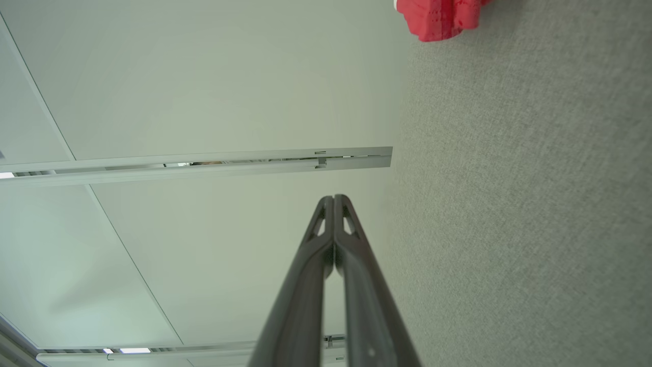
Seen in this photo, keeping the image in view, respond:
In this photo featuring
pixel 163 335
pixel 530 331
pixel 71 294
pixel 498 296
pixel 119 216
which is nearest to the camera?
pixel 530 331

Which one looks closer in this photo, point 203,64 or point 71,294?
point 203,64

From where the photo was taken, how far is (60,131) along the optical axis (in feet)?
2.367

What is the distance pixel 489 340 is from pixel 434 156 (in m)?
0.166

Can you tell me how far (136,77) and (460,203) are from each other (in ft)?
2.725

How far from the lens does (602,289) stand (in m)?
0.111

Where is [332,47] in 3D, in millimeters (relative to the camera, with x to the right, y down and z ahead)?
(17, -353, 646)

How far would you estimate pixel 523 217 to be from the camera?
0.507 ft

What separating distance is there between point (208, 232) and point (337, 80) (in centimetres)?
70.8

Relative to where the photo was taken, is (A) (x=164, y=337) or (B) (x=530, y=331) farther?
(A) (x=164, y=337)

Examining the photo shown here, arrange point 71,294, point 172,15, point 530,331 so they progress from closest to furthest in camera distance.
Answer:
point 530,331 → point 172,15 → point 71,294

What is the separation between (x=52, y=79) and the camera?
0.649m

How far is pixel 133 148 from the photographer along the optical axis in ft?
2.502

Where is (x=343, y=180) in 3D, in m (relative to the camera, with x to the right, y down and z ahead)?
(0.058, -0.012, 0.852)

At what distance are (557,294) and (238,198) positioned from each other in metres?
0.852

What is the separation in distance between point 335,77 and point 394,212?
443 mm

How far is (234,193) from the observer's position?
859 mm

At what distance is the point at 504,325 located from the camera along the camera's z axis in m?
0.172

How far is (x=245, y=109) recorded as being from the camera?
0.721 meters

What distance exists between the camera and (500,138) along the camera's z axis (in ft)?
0.563

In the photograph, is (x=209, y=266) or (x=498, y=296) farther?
(x=209, y=266)

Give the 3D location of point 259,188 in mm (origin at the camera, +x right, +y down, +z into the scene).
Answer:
(-226, 17, 854)

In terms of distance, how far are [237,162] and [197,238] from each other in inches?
14.58
